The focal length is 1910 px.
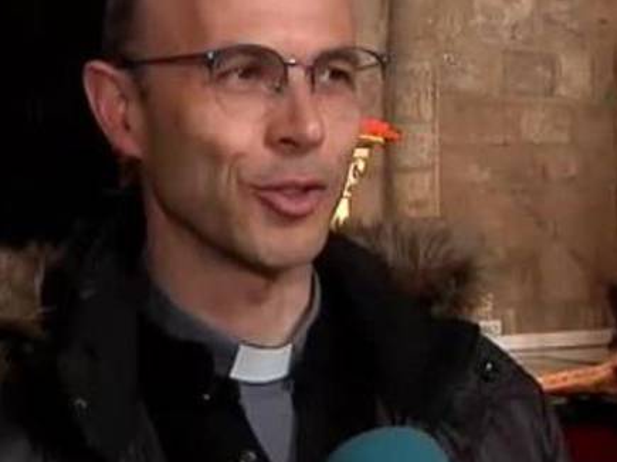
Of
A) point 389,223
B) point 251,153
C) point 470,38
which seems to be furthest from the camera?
point 470,38

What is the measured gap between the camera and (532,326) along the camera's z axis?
28.6ft

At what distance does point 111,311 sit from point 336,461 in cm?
24

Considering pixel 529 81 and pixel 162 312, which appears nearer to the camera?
pixel 162 312

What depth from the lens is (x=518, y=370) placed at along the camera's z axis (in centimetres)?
147

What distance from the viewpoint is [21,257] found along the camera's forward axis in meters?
1.45

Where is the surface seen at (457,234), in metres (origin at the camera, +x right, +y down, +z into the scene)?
(0.12, 0.00, 1.60)

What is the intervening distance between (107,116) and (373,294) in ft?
0.82

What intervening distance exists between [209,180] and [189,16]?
4.4 inches

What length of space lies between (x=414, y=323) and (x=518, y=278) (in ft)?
23.7

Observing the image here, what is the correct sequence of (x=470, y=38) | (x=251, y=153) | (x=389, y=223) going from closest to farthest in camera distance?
(x=251, y=153) < (x=389, y=223) < (x=470, y=38)

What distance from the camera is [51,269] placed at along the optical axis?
1.44 m

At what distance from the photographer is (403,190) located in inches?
321

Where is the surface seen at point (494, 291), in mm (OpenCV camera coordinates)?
(173, 56, 1772)

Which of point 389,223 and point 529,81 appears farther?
point 529,81

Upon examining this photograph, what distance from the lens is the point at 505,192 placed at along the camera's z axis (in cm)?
864

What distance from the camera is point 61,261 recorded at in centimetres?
143

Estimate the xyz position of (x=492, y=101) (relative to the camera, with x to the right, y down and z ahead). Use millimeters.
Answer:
(830, -585, 8599)

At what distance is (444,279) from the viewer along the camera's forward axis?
1.55 meters

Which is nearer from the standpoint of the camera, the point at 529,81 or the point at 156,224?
the point at 156,224

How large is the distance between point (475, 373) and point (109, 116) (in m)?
0.33

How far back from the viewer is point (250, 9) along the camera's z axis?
128 centimetres

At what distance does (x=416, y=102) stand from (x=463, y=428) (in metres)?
6.84
